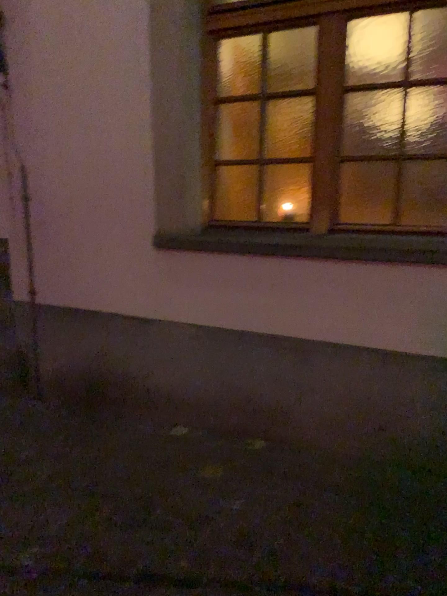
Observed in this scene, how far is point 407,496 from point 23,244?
8.51ft

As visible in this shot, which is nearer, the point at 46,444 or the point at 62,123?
the point at 46,444

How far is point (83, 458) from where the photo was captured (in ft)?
8.20

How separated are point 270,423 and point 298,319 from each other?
0.58 m

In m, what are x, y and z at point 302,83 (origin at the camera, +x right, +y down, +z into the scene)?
(0.40, -1.03, 2.44)

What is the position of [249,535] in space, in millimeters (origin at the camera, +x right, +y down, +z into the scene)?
(100, 915, 1850)

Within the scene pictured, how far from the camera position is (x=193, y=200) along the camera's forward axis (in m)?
2.69

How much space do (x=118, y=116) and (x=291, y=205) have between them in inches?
42.0

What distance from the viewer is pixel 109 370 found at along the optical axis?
9.84 feet

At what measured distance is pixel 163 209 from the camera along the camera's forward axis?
8.76ft

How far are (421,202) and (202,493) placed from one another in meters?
1.65

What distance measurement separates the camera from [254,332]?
8.28 feet

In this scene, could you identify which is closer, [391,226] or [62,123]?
[391,226]

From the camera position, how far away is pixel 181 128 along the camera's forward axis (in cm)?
263

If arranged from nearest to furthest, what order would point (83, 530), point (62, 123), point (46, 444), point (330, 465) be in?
point (83, 530) < point (330, 465) < point (46, 444) < point (62, 123)

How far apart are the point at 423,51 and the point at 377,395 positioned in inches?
61.7

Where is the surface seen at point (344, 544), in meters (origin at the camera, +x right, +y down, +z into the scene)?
(0.44, 0.92, 1.78)

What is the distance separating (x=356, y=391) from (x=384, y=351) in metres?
0.24

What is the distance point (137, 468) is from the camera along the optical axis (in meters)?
2.39

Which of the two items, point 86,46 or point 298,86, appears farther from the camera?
point 86,46

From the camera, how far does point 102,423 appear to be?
2.88 m

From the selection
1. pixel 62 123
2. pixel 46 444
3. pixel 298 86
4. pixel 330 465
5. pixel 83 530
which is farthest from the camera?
pixel 62 123

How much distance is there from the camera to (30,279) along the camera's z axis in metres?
3.19
